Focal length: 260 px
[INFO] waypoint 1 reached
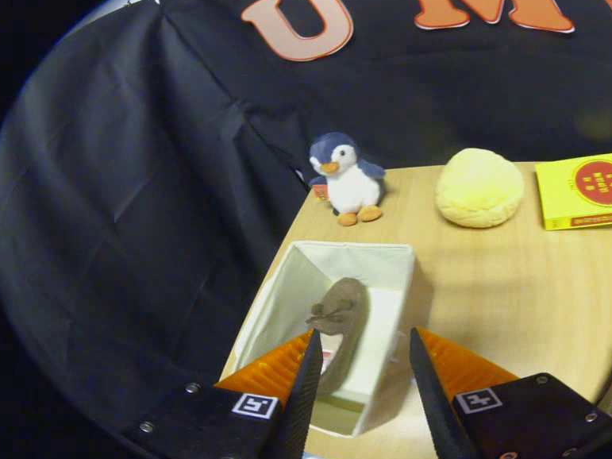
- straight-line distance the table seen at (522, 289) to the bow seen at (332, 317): 31.8 cm
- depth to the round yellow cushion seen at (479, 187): 34.5 cm
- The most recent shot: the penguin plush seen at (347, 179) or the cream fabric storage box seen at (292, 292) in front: The cream fabric storage box
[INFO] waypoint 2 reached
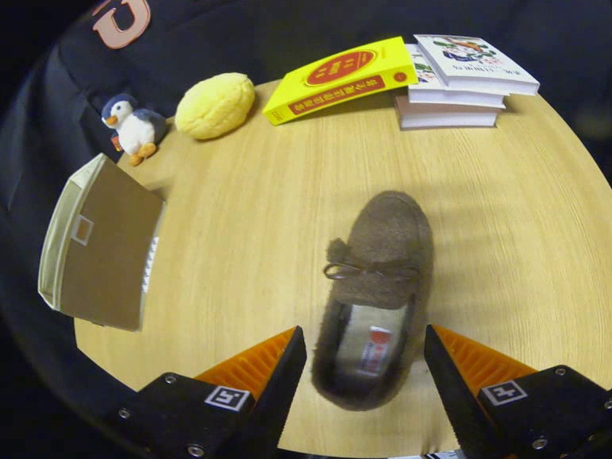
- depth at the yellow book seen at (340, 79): 33.3 cm
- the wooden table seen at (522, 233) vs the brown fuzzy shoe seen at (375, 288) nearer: The brown fuzzy shoe
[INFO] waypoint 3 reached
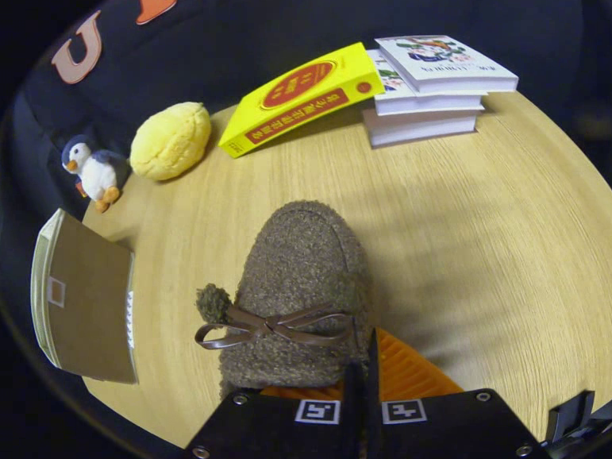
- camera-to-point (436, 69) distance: 24.6 cm
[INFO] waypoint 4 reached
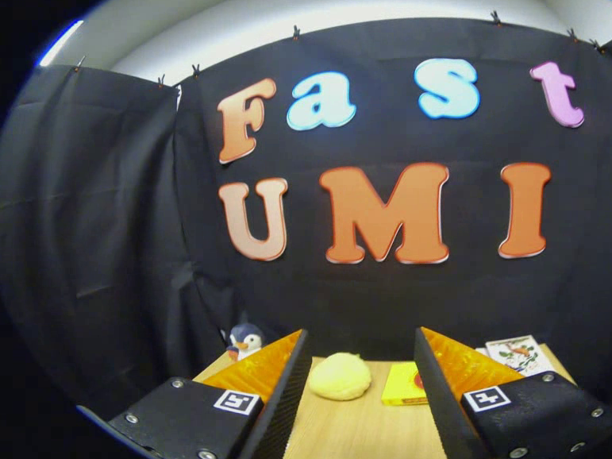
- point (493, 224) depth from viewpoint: 56.9 cm
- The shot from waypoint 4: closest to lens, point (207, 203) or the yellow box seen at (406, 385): The yellow box seen at (406, 385)
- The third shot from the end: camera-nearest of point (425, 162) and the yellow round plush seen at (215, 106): Point (425, 162)
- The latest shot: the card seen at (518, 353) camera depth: 44.0 cm
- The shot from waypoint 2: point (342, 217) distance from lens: 30.8 cm
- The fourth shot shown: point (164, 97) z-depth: 107.7 cm
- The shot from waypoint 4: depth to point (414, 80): 61.5 cm
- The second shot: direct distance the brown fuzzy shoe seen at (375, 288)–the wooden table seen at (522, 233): 19.6 cm
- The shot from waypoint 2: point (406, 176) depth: 30.2 cm
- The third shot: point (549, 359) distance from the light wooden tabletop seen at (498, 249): 14.7 cm
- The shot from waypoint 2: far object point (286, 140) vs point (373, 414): Point (286, 140)
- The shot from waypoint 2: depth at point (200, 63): 55.5 cm
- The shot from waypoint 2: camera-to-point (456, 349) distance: 10.0 cm
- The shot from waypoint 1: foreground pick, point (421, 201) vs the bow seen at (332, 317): The bow seen at (332, 317)
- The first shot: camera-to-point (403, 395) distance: 27.1 cm
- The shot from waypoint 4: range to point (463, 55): 52.7 cm
